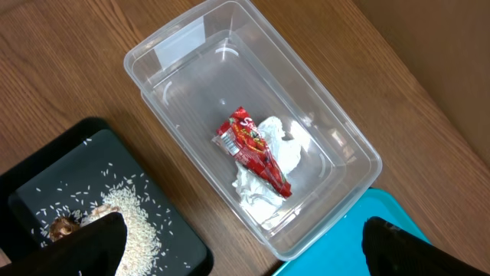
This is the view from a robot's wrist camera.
Operator: Which way must you shift to be aligned with the red wrapper at <256, 153>: left or right?
Robot: right
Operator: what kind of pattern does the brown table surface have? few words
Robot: wood grain
Operator: Robot, how far forward along the gripper's axis is the red wrapper at <256, 153> from your fingertips? Report lengths in inches. No need to be exact.
Robot: ~9 inches
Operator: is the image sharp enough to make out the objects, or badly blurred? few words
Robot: sharp enough, not badly blurred
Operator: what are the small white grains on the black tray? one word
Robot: rice
